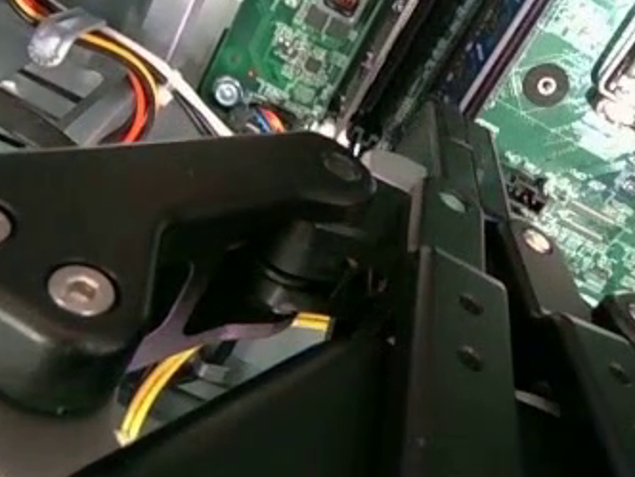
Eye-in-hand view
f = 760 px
estimated 3D distance, pixel (517, 146) to pixel (498, 29) - 37 mm
d(pixel (58, 35), pixel (255, 113)) - 55 mm
deeper object, pixel (517, 146) vs pixel (58, 35) - pixel (517, 146)
